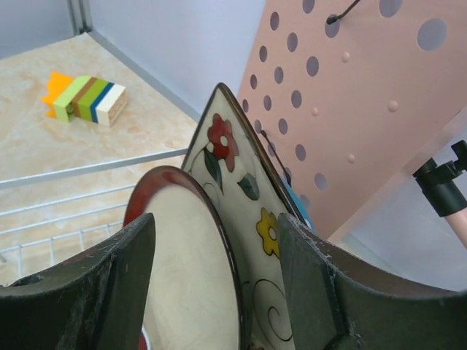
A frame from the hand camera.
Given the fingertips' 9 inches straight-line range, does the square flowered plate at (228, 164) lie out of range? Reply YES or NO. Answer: NO
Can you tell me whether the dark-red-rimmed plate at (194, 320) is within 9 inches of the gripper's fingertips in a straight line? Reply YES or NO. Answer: YES
